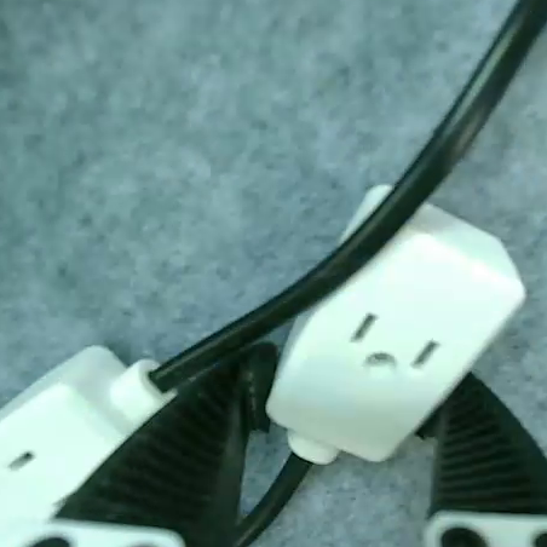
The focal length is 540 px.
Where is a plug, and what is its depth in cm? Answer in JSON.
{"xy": [378, 353], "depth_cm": 11.2}
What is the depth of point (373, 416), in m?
0.12
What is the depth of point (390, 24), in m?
0.12
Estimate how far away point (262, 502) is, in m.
0.15
